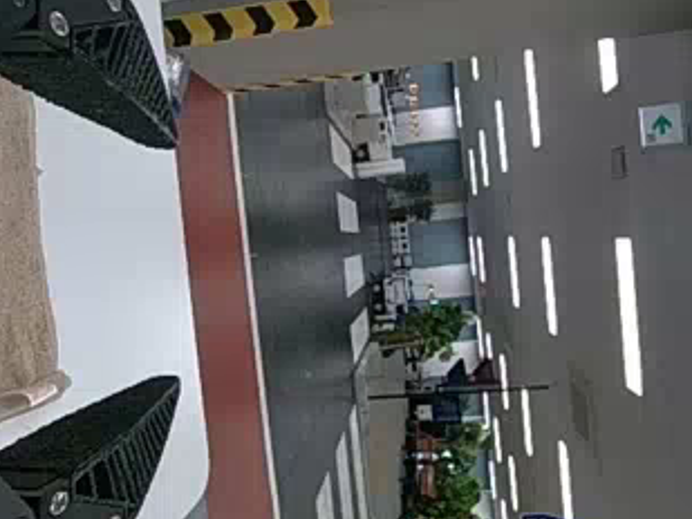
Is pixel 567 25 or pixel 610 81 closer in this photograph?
pixel 567 25

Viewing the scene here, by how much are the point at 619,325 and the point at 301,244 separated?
2.928m

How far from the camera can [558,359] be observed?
6.102 m

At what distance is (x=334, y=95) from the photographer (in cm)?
710.0

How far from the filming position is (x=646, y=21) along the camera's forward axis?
237.1cm

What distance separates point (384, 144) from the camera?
8937 mm

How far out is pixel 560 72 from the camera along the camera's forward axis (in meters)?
4.955

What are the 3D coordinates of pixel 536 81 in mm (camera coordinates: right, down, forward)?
(2371, -2219, 5929)

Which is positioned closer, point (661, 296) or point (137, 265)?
point (137, 265)

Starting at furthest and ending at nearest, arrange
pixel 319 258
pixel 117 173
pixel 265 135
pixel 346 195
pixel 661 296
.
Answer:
pixel 346 195
pixel 319 258
pixel 265 135
pixel 661 296
pixel 117 173

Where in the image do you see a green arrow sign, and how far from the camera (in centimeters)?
[661, 124], 268.1 centimeters

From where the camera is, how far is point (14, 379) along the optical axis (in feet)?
1.088

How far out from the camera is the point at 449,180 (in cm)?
995.0

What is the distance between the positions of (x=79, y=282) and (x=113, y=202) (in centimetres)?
9.2

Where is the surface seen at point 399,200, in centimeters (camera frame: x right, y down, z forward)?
(111.8, -122.8, 1003.7)

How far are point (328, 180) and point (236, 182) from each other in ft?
10.806

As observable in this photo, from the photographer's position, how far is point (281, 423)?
361.8 centimetres

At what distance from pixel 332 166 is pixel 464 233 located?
166.40 inches
